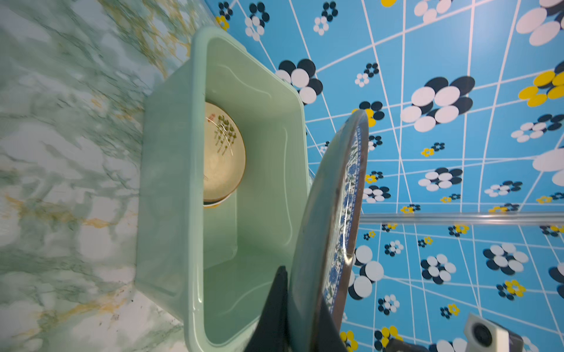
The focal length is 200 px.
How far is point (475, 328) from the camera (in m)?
0.242
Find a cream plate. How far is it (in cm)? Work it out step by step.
Location: (224, 147)
Edges: (224, 198), (225, 112)
Span in pixels = sqrt((225 - 224)**2 + (198 - 112)**2) = 86 px
Real span ~ 17.1 cm
Distance = focal length * real span / span in pixels = 200 * 17.1 / 86 = 39.8 cm
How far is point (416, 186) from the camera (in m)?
0.801
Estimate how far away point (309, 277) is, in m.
0.067
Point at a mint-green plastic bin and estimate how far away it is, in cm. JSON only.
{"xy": [212, 254], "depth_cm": 42.1}
